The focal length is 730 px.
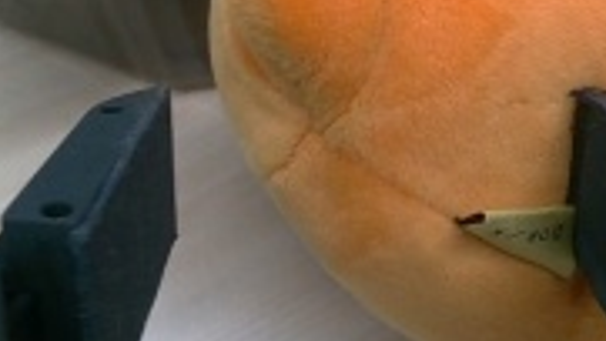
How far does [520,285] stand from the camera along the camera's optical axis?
0.110 meters

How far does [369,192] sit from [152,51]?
123 millimetres

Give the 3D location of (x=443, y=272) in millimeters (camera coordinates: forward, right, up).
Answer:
(124, 24, -17)

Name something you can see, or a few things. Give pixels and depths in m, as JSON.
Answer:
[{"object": "small tag", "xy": [523, 239], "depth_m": 0.103}]

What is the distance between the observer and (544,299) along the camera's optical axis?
0.110 metres

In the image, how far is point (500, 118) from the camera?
101mm

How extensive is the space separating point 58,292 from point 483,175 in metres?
0.060

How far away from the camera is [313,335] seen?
0.180 metres

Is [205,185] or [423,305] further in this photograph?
[205,185]

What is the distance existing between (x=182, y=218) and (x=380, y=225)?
94mm

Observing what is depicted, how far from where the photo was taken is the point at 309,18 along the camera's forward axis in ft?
0.306

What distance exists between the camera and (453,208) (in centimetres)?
12.1

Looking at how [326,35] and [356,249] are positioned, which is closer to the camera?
[326,35]

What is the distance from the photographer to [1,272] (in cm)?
7.2

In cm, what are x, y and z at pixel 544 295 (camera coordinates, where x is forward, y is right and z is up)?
(10.9, 3.6, -1.8)

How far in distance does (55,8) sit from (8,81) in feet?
0.113

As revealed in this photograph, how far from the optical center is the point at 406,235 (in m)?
0.124

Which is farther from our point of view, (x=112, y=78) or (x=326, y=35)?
(x=112, y=78)
